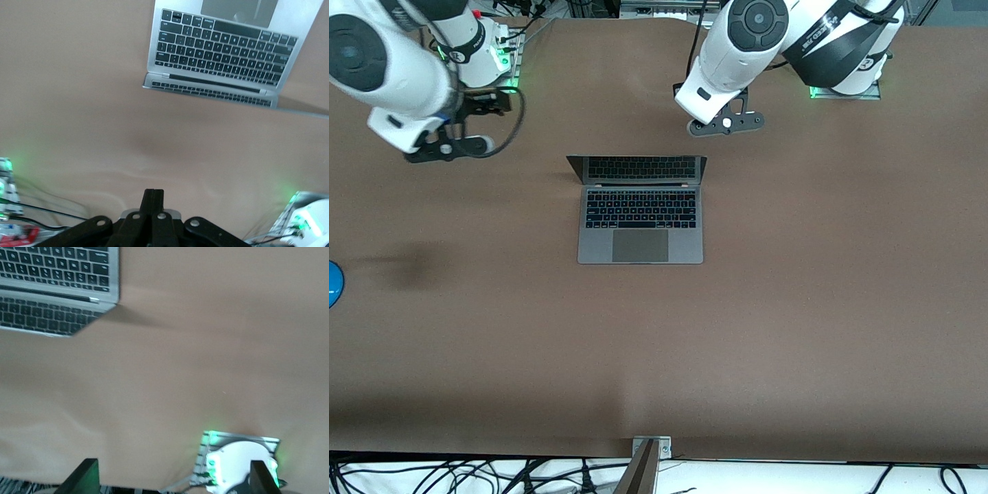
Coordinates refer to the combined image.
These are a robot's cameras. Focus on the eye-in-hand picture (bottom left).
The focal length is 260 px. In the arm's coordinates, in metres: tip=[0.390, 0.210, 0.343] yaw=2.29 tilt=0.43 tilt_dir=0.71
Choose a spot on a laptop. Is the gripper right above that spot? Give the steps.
Laptop: pixel (45, 270)
Going straight down, the gripper lands at: (185, 304)
Gap right in the picture ≈ -0.228 m
Gap up in the picture ≈ 0.061 m
Picture right, in the arm's axes = (cos(yaw), sin(yaw)) = (cos(2.29), sin(2.29)) = (-0.659, 0.752)
Picture up, in the arm's axes = (-sin(yaw), cos(yaw)) = (-0.752, -0.659)
Move = gap right × picture right + gap up × picture up = -0.228 × (-0.659, 0.752) + 0.061 × (-0.752, -0.659) = (0.104, -0.212) m
Target = tip + move = (0.390, 0.210) + (0.104, -0.212) = (0.494, -0.002) m
Distance to move = √(0.104² + (-0.212)²) = 0.236 m
Lined up (within 0.02 m)? 0.236 ≥ 0.02, so no
